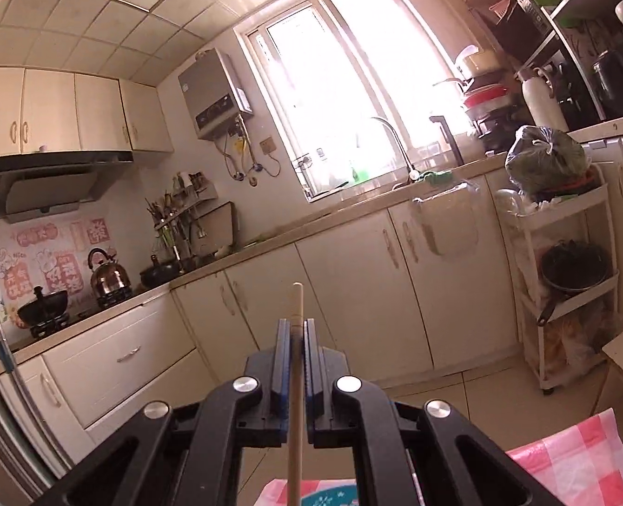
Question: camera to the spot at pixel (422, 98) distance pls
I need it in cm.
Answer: 133.5 centimetres

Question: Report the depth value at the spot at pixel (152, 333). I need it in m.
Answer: 1.156 metres

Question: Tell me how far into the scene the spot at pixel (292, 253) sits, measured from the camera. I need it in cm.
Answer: 109.7 centimetres

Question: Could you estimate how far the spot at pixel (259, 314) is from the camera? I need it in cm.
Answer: 120.8 centimetres

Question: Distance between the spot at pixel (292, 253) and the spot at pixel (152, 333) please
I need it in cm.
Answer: 77.1 centimetres

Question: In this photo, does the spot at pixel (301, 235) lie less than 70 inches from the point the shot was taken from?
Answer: yes

